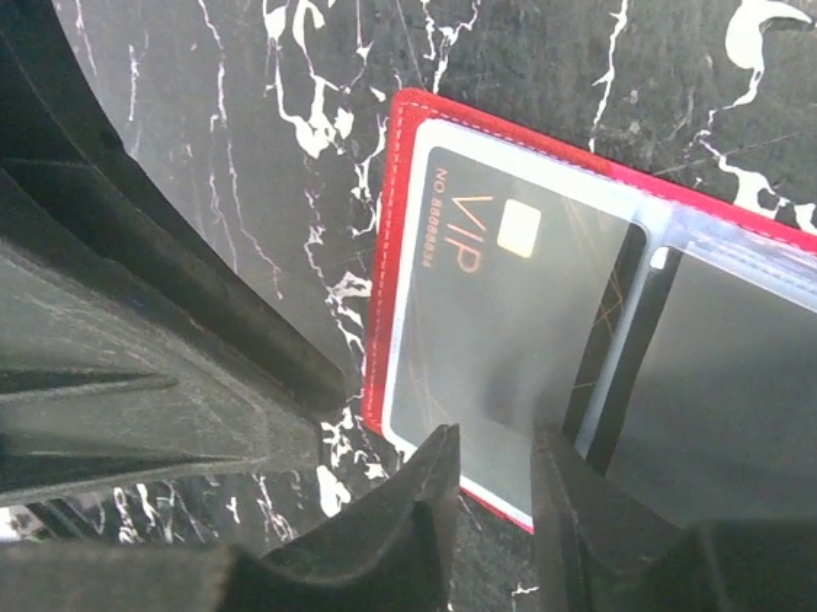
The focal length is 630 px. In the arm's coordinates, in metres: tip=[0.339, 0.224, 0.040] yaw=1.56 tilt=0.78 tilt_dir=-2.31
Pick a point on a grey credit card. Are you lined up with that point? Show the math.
Grey credit card: pixel (512, 306)
Spot straight below the gripper: (500, 410)
Offset right in the image ≈ 0.004 m
Offset up in the image ≈ 0.029 m
Image right, in the arm's axes = (cos(yaw), sin(yaw)) = (cos(1.56), sin(1.56)) = (0.011, 1.000)
Image up, in the arm's axes = (-sin(yaw), cos(yaw)) = (-1.000, 0.011)
Move = offset right · image right + offset up · image up = 0.004 · (0.011, 1.000) + 0.029 · (-1.000, 0.011) = (-0.029, 0.004) m
Target = tip + move = (0.339, 0.224) + (-0.029, 0.004) = (0.310, 0.228) m
Distance to move = √((-0.029)² + 0.004²) = 0.029 m
Lined up (within 0.02 m)? 0.029 ≥ 0.02, so no
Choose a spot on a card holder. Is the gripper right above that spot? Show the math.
Card holder: pixel (381, 290)
Spot straight below the gripper: (500, 410)
Offset right in the image ≈ -0.045 m
Offset up in the image ≈ 0.023 m
Image right, in the arm's axes = (cos(yaw), sin(yaw)) = (cos(1.56), sin(1.56)) = (0.011, 1.000)
Image up, in the arm's axes = (-sin(yaw), cos(yaw)) = (-1.000, 0.011)
Move = offset right · image right + offset up · image up = -0.045 · (0.011, 1.000) + 0.023 · (-1.000, 0.011) = (-0.023, -0.045) m
Target = tip + move = (0.339, 0.224) + (-0.023, -0.045) = (0.316, 0.179) m
Distance to move = √((-0.023)² + (-0.045)²) = 0.051 m
Lined up (within 0.02 m)? 0.051 ≥ 0.02, so no
